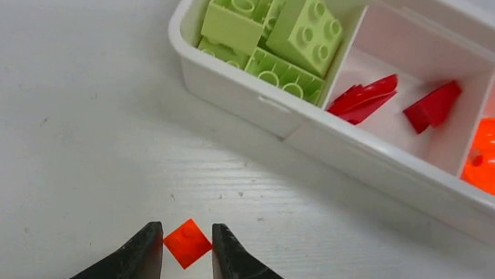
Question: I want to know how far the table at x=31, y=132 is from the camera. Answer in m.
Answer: It's about 0.22m away.

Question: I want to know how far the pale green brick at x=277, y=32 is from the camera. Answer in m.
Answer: It's about 0.20m away.

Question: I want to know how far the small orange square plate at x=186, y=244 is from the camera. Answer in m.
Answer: It's about 0.15m away.

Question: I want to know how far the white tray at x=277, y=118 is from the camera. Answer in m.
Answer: It's about 0.20m away.

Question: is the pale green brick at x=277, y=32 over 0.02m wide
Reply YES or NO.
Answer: YES

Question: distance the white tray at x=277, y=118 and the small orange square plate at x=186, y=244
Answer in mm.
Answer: roughly 95mm

